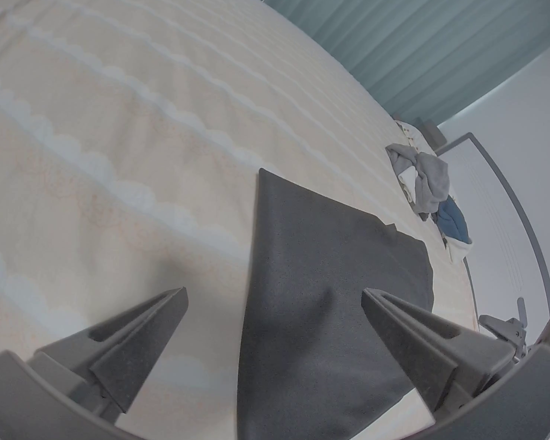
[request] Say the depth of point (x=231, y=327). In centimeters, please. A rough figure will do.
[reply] 10 centimeters
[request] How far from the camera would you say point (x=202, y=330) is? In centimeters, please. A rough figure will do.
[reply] 9 centimeters
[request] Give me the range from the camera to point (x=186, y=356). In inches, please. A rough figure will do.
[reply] 3 inches
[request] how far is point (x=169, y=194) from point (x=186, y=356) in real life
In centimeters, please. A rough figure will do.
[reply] 9 centimeters
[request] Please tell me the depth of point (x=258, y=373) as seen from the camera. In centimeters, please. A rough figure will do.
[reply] 9 centimeters
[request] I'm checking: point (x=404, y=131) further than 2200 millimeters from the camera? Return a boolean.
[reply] false
